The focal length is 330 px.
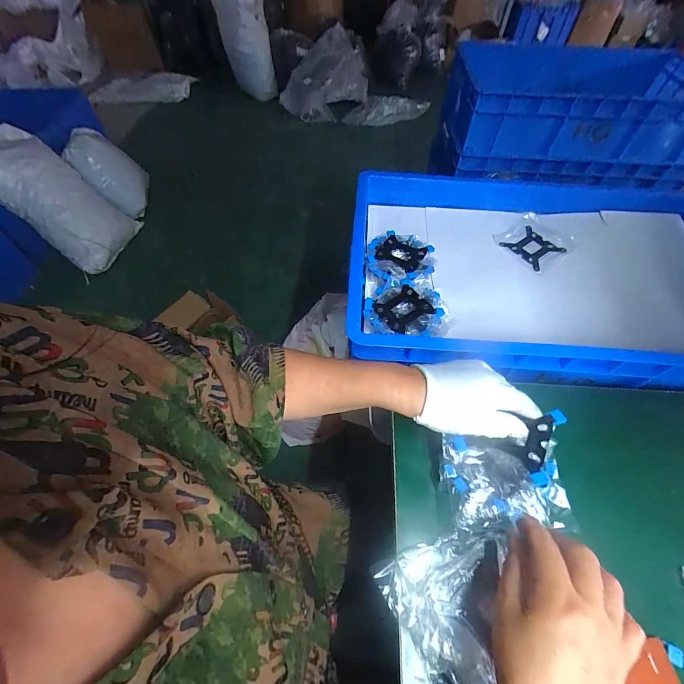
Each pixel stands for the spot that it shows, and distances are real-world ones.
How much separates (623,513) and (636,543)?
0.093ft

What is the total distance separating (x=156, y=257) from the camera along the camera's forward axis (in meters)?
1.784

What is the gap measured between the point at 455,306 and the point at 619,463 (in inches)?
11.41

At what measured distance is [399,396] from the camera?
34.2cm

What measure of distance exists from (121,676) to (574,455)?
0.442 metres

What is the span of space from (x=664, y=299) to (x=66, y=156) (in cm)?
227.2

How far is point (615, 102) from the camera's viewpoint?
77.8 centimetres

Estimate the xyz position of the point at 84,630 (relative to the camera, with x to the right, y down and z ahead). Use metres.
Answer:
(-0.122, 0.137, 0.157)

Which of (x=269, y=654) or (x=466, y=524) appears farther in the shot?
(x=466, y=524)

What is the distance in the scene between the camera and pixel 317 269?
2.114m

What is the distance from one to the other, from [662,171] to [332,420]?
46.46 inches

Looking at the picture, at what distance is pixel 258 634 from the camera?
0.250m

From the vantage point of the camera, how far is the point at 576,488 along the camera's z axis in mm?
369

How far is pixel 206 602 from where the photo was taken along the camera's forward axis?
22.5cm

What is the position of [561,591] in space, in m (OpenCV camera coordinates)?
(0.159, 0.181, 0.240)

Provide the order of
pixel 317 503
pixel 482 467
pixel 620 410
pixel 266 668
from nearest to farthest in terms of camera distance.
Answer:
pixel 266 668, pixel 482 467, pixel 620 410, pixel 317 503

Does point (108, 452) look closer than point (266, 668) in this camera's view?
Yes

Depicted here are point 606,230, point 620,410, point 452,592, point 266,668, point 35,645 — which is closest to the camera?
point 35,645

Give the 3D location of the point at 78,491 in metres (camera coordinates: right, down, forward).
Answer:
(-0.137, 0.077, 0.171)

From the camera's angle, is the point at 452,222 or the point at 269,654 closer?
the point at 269,654

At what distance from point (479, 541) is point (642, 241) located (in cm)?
63.9

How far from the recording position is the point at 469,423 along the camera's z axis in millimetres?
340

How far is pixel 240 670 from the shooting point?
225 mm
